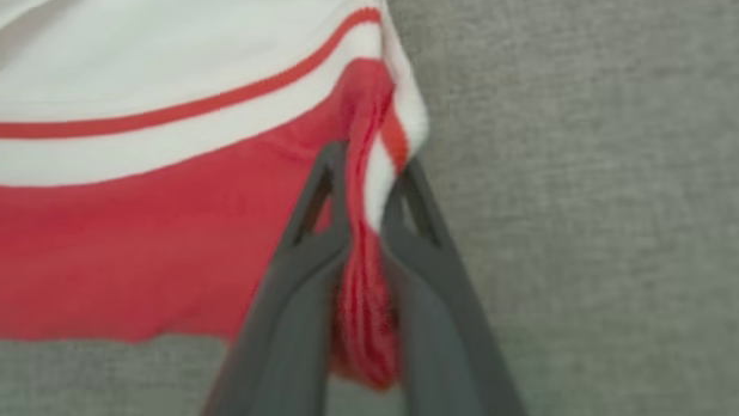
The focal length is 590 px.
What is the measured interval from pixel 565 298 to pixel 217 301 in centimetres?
7.4

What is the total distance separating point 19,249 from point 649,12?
161 millimetres

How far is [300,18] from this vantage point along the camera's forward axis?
137 mm

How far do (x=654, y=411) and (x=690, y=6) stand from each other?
85mm

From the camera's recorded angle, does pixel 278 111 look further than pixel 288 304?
Yes

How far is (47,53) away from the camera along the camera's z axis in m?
0.151

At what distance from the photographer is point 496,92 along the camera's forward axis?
0.425ft

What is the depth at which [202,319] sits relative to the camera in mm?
136

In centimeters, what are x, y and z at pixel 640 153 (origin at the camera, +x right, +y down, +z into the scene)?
(5.7, -1.2, 12.2)

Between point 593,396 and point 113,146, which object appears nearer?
point 593,396

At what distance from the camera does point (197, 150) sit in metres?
0.139

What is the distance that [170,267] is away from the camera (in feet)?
0.447

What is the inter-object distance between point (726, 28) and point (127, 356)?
153 mm

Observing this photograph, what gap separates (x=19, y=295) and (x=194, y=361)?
48mm

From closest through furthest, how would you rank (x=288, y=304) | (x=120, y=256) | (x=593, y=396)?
(x=288, y=304) < (x=593, y=396) < (x=120, y=256)

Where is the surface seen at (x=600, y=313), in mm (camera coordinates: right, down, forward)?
(46, 21, 120)

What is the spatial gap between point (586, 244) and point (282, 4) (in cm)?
8.9

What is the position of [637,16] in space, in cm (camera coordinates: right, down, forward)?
(6.0, -4.3, 12.6)

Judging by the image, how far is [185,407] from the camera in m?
0.134

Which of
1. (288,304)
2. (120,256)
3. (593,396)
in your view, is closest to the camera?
(288,304)

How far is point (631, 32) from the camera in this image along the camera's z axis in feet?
0.413

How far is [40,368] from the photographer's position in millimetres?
144

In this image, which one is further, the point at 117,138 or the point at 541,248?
the point at 117,138
